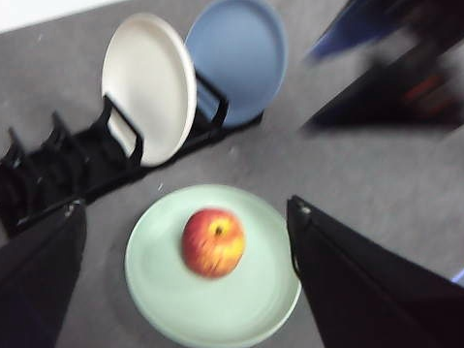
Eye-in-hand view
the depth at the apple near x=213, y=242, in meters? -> 0.480 meters.
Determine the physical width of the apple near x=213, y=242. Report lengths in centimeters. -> 7.2 centimeters.
